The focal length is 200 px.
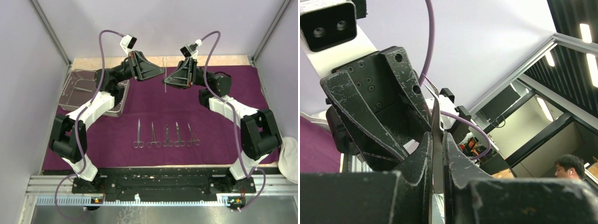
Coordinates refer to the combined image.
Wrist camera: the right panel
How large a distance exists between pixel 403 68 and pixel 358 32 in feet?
0.178

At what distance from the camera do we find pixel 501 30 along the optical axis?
31.28 inches

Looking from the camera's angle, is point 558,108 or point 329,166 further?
point 558,108

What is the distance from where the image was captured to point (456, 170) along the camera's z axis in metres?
0.080

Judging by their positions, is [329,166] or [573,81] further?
[573,81]

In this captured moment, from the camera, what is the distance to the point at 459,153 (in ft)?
0.349

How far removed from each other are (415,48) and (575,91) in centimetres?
402.8

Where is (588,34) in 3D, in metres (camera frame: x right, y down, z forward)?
(1.774, -0.984, 2.638)

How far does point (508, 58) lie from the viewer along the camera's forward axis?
0.881 m

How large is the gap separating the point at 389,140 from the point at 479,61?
73.5cm

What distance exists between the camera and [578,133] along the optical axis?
13.734 feet

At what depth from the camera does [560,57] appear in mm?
3585

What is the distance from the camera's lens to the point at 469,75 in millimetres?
855

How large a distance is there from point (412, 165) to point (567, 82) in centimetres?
448.3

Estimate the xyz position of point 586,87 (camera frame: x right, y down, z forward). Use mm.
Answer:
(2327, -416, 3521)

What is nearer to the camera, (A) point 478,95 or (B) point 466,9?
(B) point 466,9

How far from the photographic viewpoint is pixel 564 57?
349.5 centimetres
